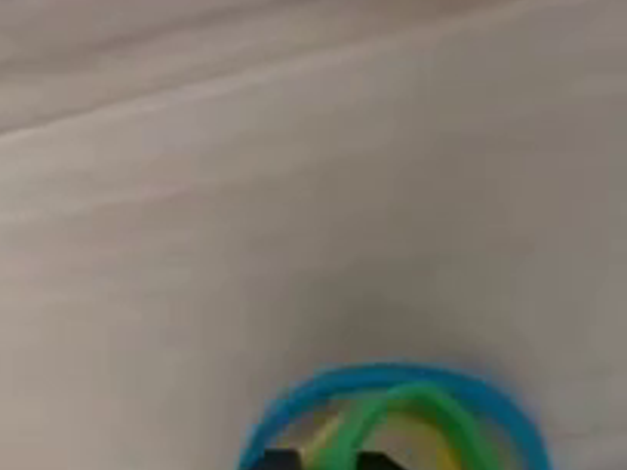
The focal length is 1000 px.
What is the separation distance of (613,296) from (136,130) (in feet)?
0.174

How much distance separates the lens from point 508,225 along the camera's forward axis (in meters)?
0.106

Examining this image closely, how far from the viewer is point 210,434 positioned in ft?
0.385

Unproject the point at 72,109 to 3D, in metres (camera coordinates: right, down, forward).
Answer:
(-0.026, -0.014, 0.107)

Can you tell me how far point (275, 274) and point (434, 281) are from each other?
0.057ft

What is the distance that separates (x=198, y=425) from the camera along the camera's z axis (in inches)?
4.62

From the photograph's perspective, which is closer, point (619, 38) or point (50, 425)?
point (619, 38)

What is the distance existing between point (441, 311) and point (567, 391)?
0.016 meters

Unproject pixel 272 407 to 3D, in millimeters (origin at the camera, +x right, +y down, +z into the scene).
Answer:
(-5, 20, 115)

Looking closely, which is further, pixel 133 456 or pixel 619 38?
pixel 133 456

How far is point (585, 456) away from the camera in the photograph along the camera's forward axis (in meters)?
0.113

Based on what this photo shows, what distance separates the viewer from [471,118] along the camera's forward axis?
103 mm

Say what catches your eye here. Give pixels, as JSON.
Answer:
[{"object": "green band", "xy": [401, 428]}]

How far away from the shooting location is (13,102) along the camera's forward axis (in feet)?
0.353

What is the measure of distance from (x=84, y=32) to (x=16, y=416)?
0.048 m

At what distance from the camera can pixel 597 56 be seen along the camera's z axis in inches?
3.95

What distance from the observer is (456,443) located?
0.112 meters
